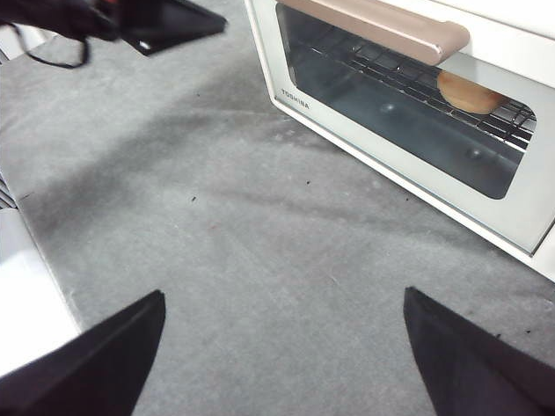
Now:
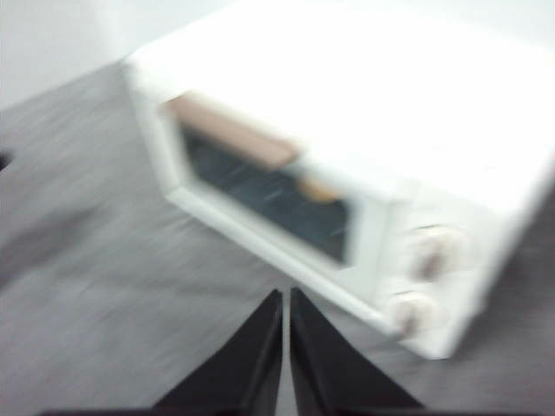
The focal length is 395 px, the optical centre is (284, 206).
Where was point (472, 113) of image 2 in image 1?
out of view
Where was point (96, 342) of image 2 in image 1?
[205, 253]
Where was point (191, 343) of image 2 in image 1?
[301, 263]
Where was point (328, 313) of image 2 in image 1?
[461, 249]
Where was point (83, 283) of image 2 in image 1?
[190, 193]
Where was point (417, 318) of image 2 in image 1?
out of view
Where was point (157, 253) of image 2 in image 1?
[262, 166]
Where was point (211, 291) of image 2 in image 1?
[321, 210]
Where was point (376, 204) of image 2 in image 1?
out of view
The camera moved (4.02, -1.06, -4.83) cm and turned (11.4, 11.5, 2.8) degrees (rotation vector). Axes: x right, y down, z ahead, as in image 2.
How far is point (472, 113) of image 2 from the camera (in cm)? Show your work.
Same point in image 1: out of view, so can't triangulate
Depth by eye ≈ 27.3 cm
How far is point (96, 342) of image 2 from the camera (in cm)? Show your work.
Same point in image 1: (205, 253)
Lens distortion: small
Corrected for the turn = (205, 253) rotated by (-11.4, -11.5, -2.8) degrees = (116, 348)
Disparity in x = 116 - 96 = 20 px
Pixels from centre = 116 - 284 = -168 px
Depth = (focal length * move right - pixels from centre * move ahead) / disparity = (395 * 4.02 - (-168) * (-4.83)) / 20 = (1587.9 - 811.44) / 20 = 776.46 / 20 = 38.8 cm
